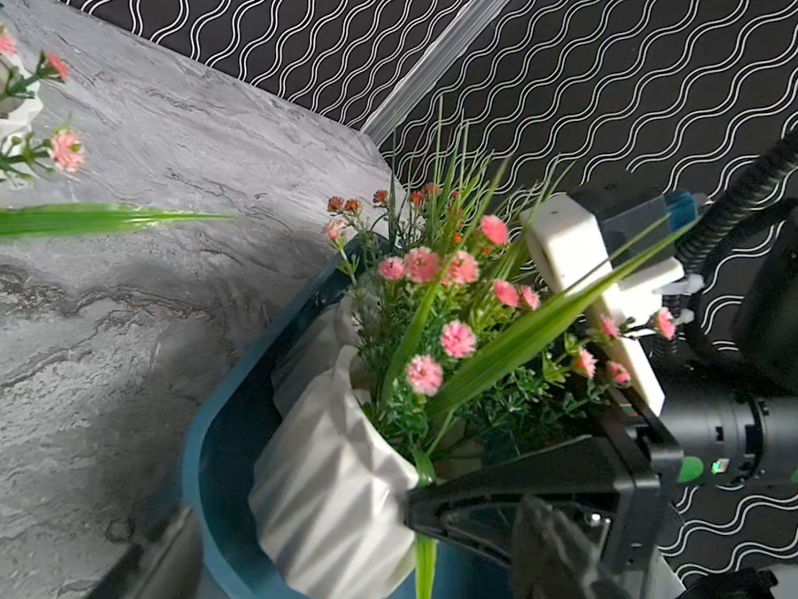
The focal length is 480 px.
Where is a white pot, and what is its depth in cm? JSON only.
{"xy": [333, 479], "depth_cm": 20.3}
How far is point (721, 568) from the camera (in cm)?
63.6
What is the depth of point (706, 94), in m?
0.658
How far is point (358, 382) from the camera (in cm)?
22.6
